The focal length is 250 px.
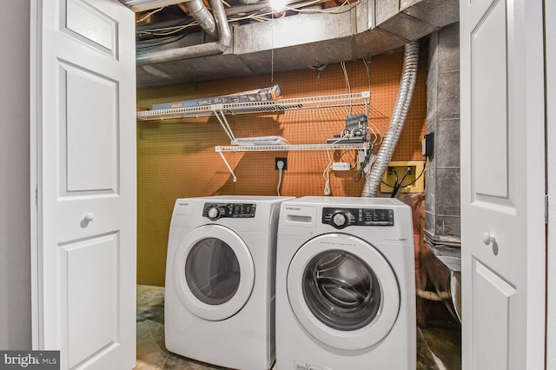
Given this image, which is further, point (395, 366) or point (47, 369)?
point (395, 366)

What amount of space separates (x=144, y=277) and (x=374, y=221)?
2.50 meters

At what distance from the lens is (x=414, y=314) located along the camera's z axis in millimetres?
1227

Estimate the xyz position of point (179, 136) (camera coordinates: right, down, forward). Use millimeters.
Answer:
(-1008, -493, 2590)

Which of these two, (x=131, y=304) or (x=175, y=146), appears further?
(x=175, y=146)

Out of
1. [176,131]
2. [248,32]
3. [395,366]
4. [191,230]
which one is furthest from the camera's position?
[176,131]

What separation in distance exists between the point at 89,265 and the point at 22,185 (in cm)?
43

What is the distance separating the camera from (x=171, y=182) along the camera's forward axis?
2625 mm

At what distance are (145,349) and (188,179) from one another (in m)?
1.45

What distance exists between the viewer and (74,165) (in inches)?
43.3

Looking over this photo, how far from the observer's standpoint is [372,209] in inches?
51.9

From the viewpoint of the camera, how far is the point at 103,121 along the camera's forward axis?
4.10 ft

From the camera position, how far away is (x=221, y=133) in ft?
8.08

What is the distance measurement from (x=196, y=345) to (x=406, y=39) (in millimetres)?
2405

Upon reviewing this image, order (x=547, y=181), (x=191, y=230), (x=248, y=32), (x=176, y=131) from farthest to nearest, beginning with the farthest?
(x=176, y=131) > (x=248, y=32) > (x=191, y=230) > (x=547, y=181)

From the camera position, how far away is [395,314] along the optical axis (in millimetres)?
1208

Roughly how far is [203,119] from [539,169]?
2.42 m

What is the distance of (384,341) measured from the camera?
124cm

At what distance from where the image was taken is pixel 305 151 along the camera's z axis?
2248 millimetres

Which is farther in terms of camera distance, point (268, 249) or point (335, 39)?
point (335, 39)

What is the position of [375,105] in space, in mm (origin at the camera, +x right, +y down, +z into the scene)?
(807, -656, 2092)

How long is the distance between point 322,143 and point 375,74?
27.4 inches

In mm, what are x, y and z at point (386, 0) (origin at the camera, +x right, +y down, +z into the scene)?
(638, -1089, 1495)
